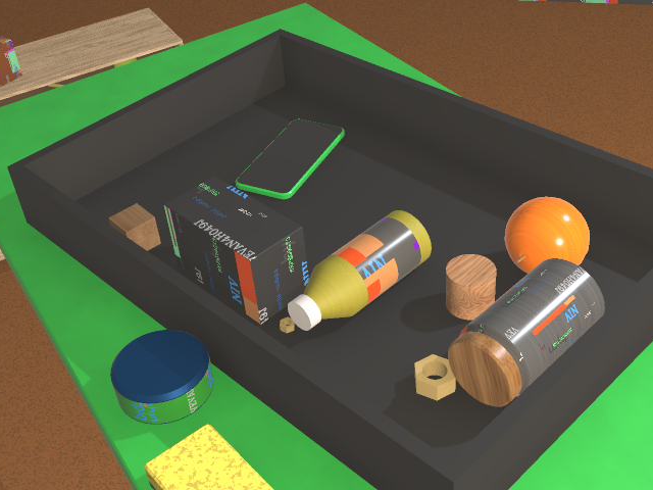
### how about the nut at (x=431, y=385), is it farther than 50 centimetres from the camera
yep

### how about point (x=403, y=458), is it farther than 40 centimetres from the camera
yep

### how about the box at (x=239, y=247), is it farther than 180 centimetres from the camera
nope

